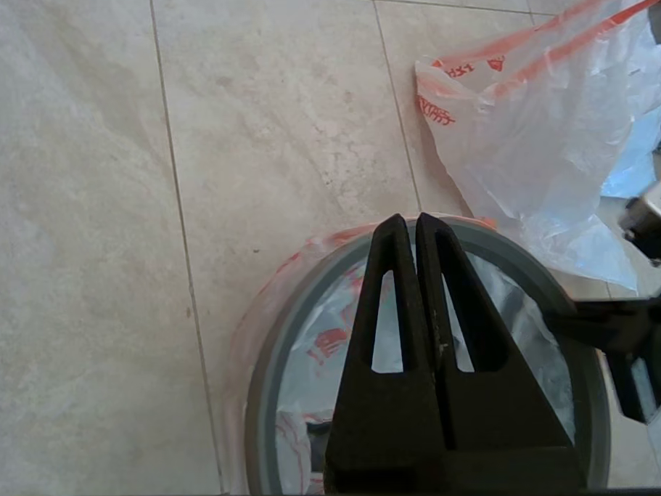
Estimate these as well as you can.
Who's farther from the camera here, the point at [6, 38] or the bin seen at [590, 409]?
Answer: The farther one is the point at [6, 38].
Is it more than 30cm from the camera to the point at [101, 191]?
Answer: yes
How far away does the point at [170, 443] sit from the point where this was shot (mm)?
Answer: I'd estimate 497mm.
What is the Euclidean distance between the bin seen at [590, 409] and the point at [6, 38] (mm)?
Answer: They're about 683mm apart.
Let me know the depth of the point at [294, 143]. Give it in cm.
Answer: The depth is 62.8cm.
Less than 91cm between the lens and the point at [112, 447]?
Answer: yes
